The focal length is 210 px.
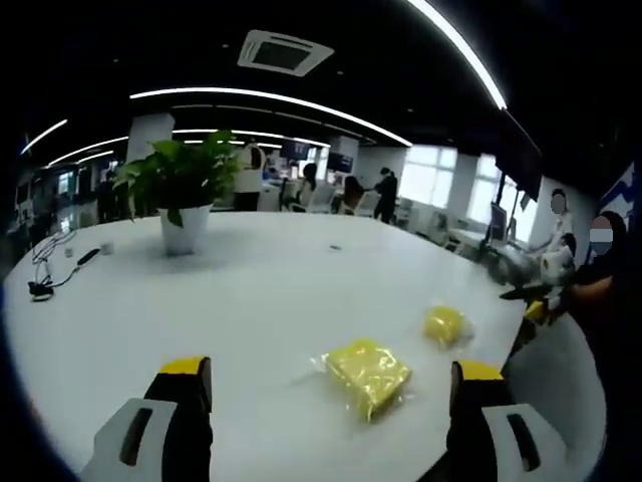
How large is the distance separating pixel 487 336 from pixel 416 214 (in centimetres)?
448.6

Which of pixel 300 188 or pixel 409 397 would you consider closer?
pixel 409 397

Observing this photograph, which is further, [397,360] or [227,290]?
[227,290]

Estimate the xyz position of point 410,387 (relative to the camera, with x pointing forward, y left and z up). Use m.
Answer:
(0.235, -0.106, -0.169)

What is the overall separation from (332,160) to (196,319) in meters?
3.686

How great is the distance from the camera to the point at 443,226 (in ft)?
13.510

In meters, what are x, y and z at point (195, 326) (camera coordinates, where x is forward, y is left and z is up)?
(0.262, 0.206, -0.100)

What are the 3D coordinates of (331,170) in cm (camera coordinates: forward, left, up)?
(356.6, 0.5, 161.5)

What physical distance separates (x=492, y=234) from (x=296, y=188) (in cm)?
255.8

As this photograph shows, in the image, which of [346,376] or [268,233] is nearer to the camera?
[346,376]

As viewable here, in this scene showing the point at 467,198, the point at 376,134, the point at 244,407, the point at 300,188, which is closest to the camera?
the point at 244,407

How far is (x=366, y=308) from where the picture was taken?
15.93 inches

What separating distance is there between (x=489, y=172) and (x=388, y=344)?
4.733m

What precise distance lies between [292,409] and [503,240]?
52.89 inches

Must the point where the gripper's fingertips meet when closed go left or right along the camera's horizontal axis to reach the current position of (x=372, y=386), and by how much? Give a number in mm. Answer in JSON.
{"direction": "right", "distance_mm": 45}

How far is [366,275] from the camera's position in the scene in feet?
1.812

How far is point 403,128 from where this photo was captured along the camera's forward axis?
4.019 meters

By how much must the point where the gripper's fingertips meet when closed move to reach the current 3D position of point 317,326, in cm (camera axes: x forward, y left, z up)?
(20.7, 2.0, -5.6)

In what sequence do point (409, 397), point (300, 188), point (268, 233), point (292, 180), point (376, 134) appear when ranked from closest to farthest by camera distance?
point (409, 397)
point (268, 233)
point (300, 188)
point (292, 180)
point (376, 134)

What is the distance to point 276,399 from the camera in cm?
19.5

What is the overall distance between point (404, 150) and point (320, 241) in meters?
5.372

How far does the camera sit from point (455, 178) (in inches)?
153.53

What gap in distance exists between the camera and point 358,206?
299.0cm

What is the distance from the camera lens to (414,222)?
445.5cm

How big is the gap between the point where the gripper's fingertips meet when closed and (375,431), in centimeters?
15.0

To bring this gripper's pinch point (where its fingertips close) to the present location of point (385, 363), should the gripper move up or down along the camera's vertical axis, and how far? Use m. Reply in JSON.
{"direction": "down", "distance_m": 0.070}

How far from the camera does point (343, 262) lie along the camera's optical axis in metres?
0.607
